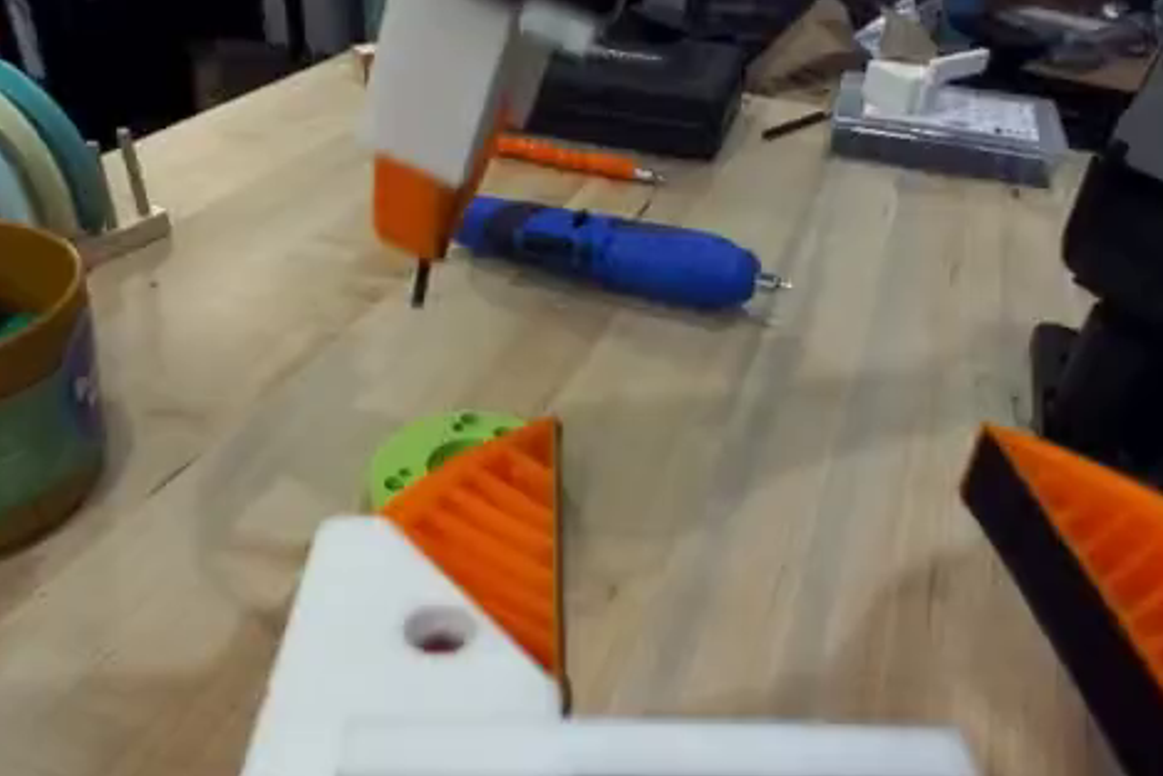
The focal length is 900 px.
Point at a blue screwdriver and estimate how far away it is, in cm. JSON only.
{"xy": [670, 264], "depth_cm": 54.9}
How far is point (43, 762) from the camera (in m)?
0.30
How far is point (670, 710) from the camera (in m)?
0.33
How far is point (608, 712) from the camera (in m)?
0.33
